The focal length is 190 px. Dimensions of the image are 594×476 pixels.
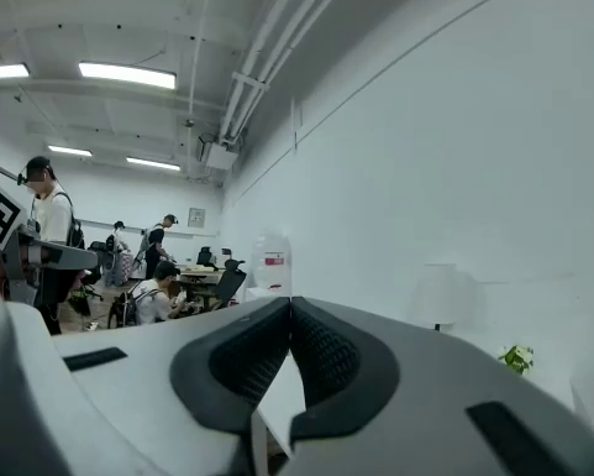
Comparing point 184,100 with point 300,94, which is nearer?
point 300,94

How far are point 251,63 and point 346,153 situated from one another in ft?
4.213

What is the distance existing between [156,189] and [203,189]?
140.2cm

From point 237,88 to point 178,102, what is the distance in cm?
189.8

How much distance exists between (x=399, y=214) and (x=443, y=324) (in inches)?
18.74

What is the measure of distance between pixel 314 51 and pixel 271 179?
158.0cm

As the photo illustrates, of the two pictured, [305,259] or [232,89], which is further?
[232,89]

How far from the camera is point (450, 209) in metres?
0.587

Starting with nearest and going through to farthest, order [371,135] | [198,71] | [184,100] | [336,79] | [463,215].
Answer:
1. [463,215]
2. [371,135]
3. [336,79]
4. [198,71]
5. [184,100]

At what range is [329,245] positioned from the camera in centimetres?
120.0

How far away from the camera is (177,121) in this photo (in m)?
2.883

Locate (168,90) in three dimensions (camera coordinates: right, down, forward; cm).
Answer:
(-217.8, -237.2, 215.2)

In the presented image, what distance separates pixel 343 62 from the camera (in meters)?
1.073

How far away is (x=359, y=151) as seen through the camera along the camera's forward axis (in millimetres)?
974

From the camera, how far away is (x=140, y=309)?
1.292 meters

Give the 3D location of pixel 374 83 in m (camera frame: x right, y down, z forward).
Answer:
(0.474, -0.891, 0.834)

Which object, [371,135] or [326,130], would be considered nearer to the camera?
[371,135]

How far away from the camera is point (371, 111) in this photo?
2.905 feet

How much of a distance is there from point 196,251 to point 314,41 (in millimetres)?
5702

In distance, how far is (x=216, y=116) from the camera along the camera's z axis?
2.834 m

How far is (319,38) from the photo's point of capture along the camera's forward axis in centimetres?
133.6

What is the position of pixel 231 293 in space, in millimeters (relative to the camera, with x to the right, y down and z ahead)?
(-769, 676, 2173)

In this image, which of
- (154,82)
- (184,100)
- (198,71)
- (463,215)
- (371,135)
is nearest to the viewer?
(463,215)
